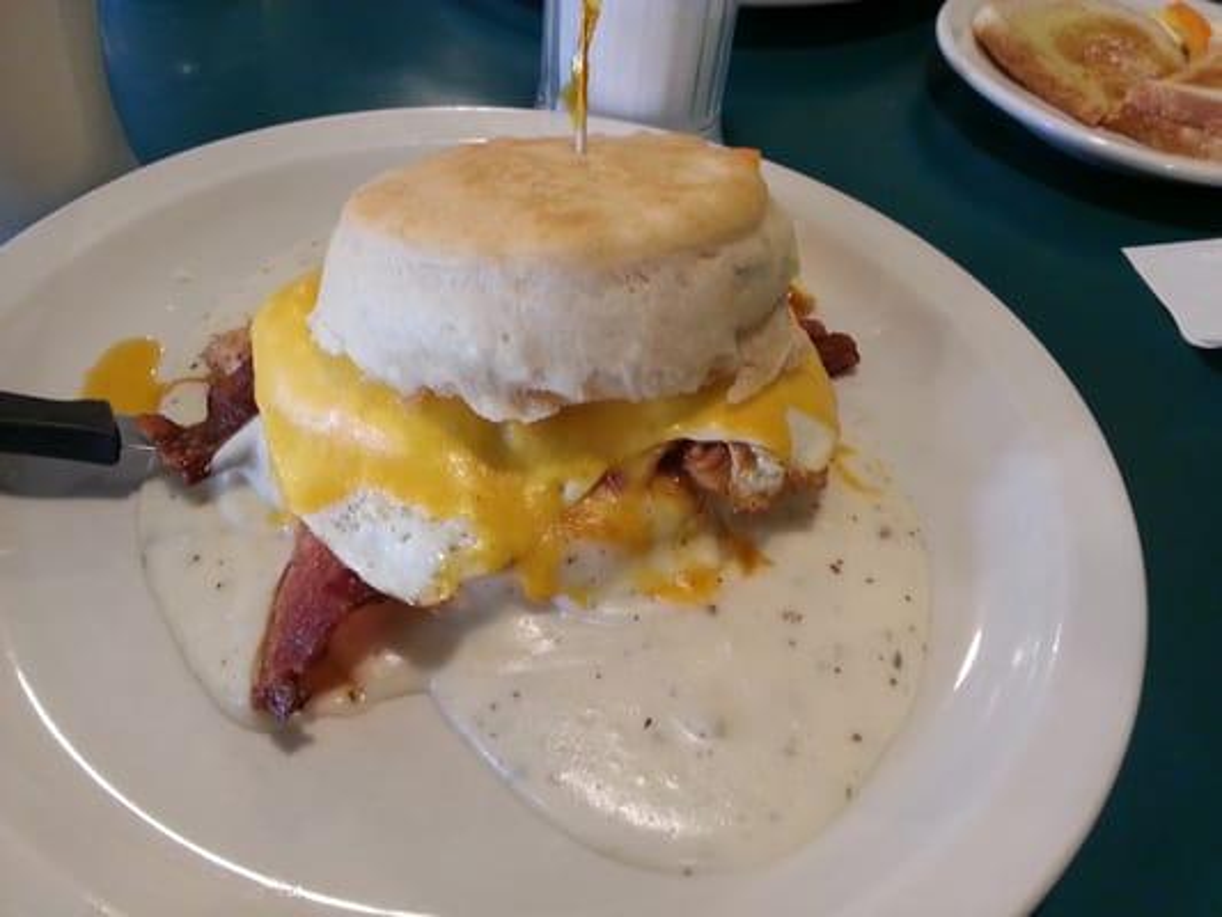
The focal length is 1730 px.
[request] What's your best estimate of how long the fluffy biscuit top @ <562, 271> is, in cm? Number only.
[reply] 9.2
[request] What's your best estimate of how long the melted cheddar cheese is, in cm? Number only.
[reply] 11.4
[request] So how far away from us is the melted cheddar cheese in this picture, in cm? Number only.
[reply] 34.7
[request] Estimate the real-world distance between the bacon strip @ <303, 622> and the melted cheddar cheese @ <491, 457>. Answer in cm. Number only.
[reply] 4.9
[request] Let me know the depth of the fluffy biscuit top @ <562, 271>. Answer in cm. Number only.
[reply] 32.6
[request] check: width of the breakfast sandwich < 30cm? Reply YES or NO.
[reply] YES
